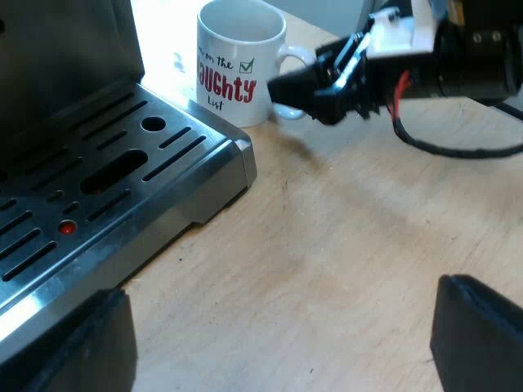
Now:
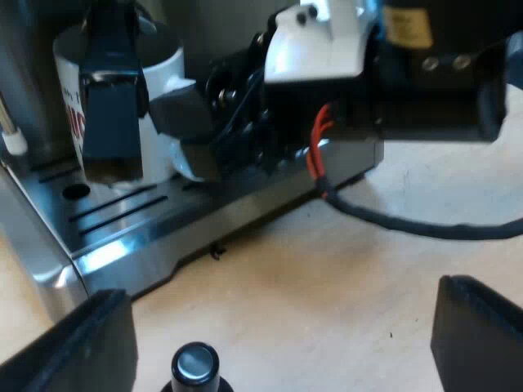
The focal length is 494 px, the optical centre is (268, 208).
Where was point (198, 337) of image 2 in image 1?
out of view
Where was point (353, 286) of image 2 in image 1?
[239, 342]
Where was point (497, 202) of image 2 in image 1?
[380, 204]
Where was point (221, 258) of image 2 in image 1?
hidden
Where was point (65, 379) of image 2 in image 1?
on the gripper
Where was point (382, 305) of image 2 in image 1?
[273, 360]
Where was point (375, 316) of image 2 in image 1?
[266, 376]
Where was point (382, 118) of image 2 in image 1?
moved
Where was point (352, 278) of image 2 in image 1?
[237, 333]
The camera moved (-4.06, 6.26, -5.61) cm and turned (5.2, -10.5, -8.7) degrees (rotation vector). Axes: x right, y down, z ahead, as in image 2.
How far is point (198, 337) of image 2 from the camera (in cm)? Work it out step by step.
Match in image 1: out of view, so can't triangulate
Depth by eye ≈ 34.1 cm
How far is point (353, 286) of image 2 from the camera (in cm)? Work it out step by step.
Match in image 1: (239, 342)
Lens distortion: small
Without the rotation = (239, 342) rotated by (-5.2, 10.5, 8.7) degrees = (306, 393)
Shift in y = 393 − 286 = 107 px
Pixels from centre = 393 − 208 = 185 px
Depth = (focal length × move down − pixels from centre × move ahead) ÷ shift = (494 × 6.26 − 185 × (-5.61)) ÷ 107 = (3092.44 − (-1037.85)) ÷ 107 = 4130.29 ÷ 107 = 38.6 cm
